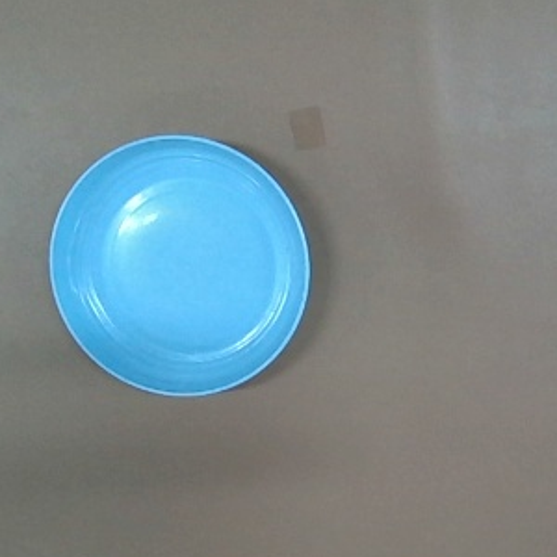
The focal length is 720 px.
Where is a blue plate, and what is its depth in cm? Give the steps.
Position in the image: (181, 264)
Opposite edges: (51, 265), (309, 265)
Apparent span = 309 − 51 = 258 px
True span ≈ 19.6 cm
Distance from the camera = focal length × true span / apparent span = 720 × 19.6 / 258 = 54.7 cm
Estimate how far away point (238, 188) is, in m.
0.551
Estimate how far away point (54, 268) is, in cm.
54.3
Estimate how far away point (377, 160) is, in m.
0.551
